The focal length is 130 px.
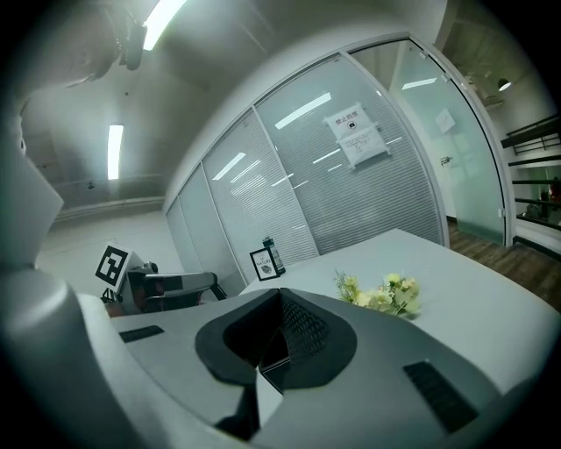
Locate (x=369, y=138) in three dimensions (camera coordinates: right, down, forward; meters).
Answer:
(0.679, -0.648, 0.796)

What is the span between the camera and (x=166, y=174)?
7.939 ft

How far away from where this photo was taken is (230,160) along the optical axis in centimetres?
147.0

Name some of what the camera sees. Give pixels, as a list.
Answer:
- holder (273, 359)

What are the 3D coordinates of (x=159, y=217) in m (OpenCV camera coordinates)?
(-3.178, -0.157, 2.760)

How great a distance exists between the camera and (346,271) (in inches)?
20.84

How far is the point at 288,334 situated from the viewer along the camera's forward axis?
8.0cm

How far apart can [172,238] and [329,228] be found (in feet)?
12.120

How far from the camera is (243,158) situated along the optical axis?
1.377 m

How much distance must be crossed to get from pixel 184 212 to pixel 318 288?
2.729 meters

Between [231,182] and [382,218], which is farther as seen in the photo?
[231,182]

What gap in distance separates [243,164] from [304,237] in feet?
3.398

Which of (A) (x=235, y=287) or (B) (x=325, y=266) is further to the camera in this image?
(A) (x=235, y=287)

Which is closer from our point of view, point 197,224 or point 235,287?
point 235,287

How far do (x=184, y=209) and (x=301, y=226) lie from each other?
2.318 meters

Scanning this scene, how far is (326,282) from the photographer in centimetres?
51.6

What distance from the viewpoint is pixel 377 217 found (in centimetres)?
89.4

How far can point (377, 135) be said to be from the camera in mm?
761
